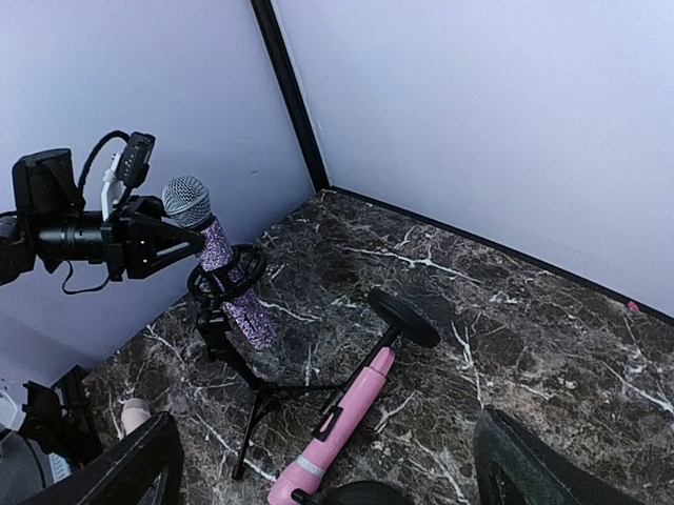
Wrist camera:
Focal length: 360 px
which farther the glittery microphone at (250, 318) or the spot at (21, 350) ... The spot at (21, 350).
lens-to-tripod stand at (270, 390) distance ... 17.6 in.
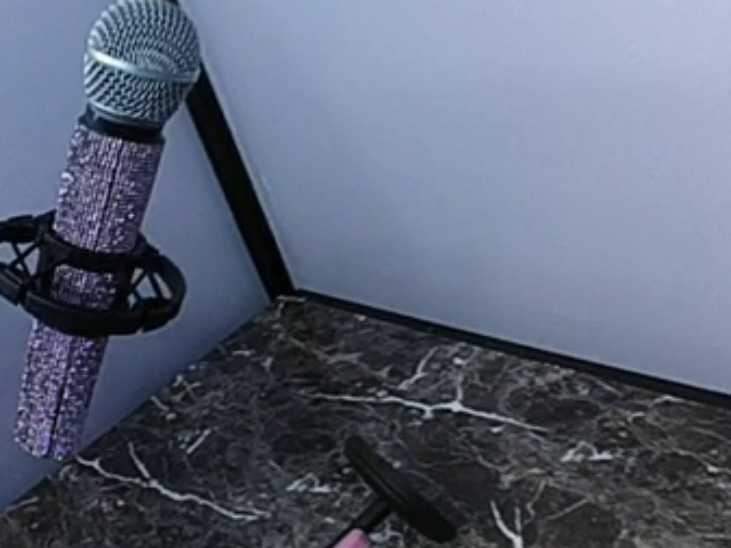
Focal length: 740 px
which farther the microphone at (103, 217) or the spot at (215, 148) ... The spot at (215, 148).
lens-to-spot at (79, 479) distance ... 29.9 in.
